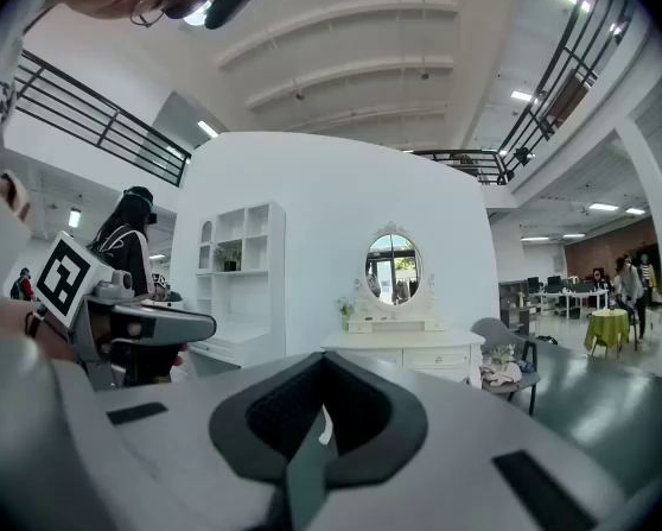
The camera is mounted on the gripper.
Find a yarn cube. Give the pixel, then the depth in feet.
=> I'd need a view that shows the yarn cube, and this one doesn't.
Locate any table with one point.
=> (402, 343)
